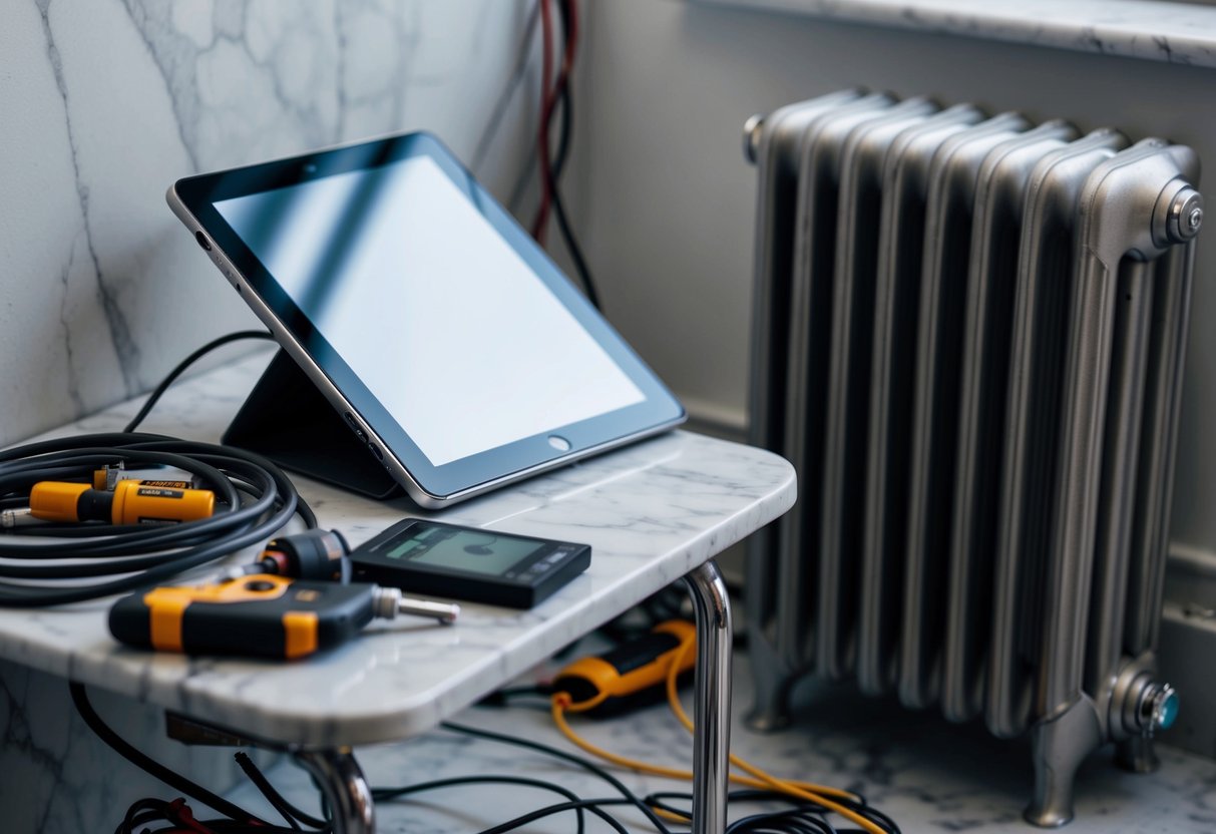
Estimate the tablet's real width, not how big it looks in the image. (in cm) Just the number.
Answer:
13.8
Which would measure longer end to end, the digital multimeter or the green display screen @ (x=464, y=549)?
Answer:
digital multimeter
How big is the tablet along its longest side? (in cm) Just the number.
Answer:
26.3
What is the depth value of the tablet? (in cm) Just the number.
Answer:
114.2
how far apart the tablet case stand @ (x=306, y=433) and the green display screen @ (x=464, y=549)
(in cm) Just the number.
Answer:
16.7
